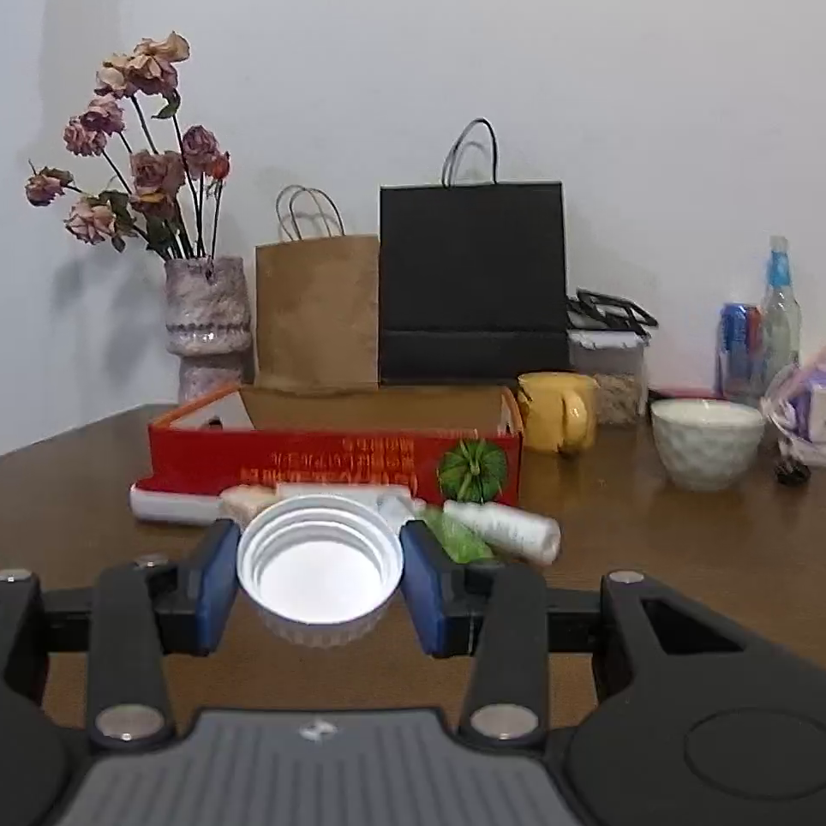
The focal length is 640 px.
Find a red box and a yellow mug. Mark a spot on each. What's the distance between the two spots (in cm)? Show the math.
Red box: pixel (235, 437), depth ≈ 55.1 cm
Yellow mug: pixel (559, 402), depth ≈ 67.6 cm
Offset in the image plane ≈ 33.9 cm
Depth offset = 67.6 - 55.1 = 12.5 cm
Distance = √(offset in the image plane² + depth offset²) = √(33.9² + 12.5²) = 36.1 cm
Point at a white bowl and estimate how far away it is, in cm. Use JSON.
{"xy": [706, 440], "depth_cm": 50.3}
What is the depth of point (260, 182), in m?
1.005
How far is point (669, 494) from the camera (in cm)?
52.2
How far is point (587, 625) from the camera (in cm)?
8.7
